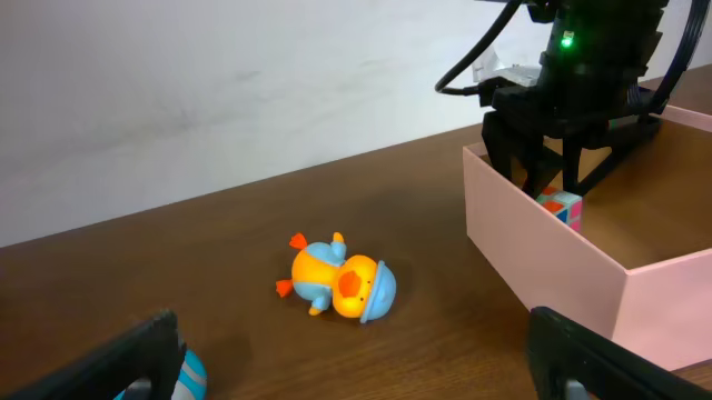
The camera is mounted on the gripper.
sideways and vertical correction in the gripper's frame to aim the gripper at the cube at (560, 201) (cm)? Right: 17.2 cm; down: 6.2 cm.
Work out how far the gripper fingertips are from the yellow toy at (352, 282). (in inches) 7.8 in.
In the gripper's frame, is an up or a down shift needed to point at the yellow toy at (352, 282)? Down.
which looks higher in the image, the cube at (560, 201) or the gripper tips The cube at (560, 201).
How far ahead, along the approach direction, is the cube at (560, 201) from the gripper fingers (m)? 0.202 m.
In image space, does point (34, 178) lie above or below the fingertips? Above.
